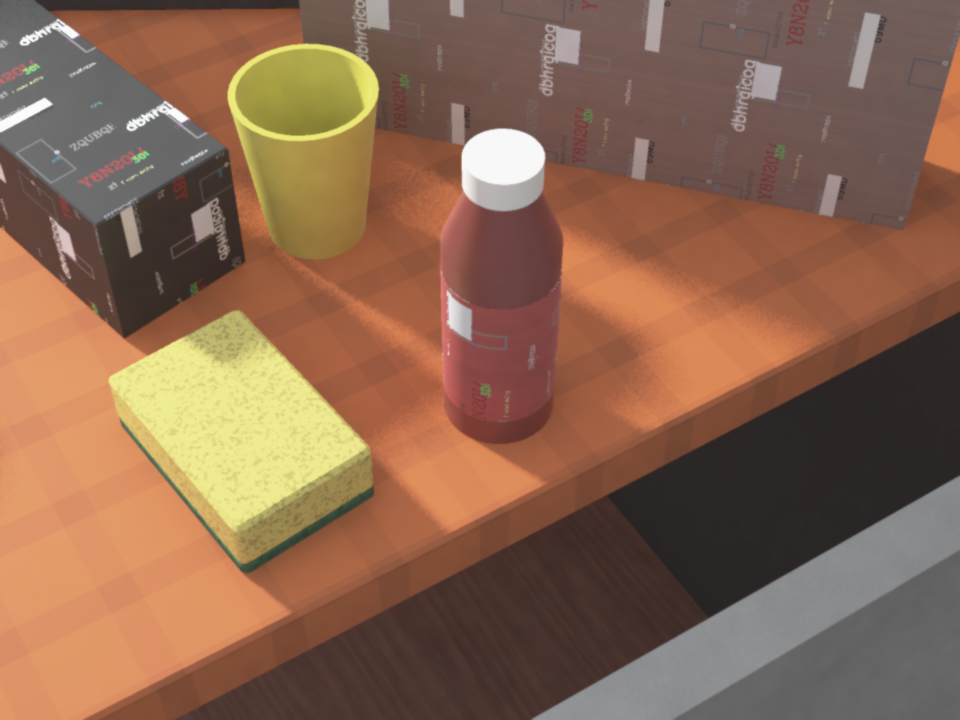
| the bottle @ (500, 292) to pixel (275, 706) straight line | 0.88 meters |
| pixel (451, 66) distance from viewpoint | 0.75 meters |
| depth of the bottle @ (500, 292) | 0.59 meters |
| which farther pixel (946, 104) or the sponge @ (243, 439) | pixel (946, 104) |
| the cup @ (309, 169) depth value | 0.68 meters |
| pixel (697, 398) depth value | 0.68 meters |
| depth reading for pixel (1, 200) | 0.72 meters |
